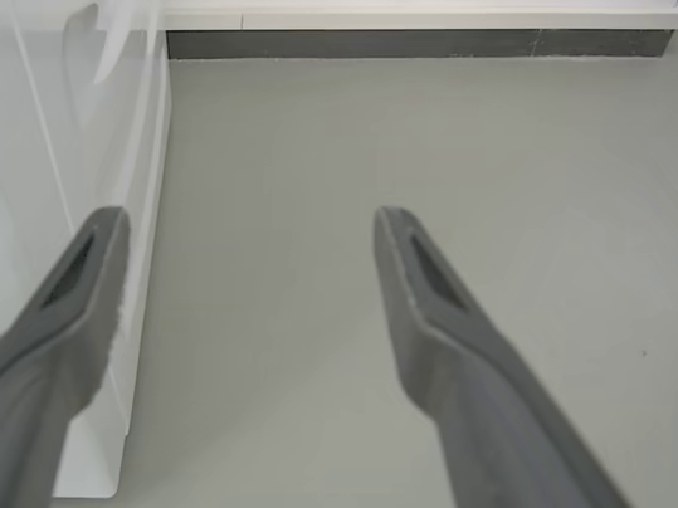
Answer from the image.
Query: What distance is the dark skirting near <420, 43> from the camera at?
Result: 85 centimeters.
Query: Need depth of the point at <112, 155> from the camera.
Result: 39 centimeters.
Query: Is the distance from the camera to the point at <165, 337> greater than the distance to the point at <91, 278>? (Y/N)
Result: Y.
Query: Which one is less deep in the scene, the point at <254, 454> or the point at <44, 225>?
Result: The point at <44, 225>.
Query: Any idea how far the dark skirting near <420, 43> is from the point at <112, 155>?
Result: 57 centimeters.
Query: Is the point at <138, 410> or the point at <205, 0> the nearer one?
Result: The point at <138, 410>.
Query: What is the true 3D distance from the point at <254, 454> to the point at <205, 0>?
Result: 57 centimeters.
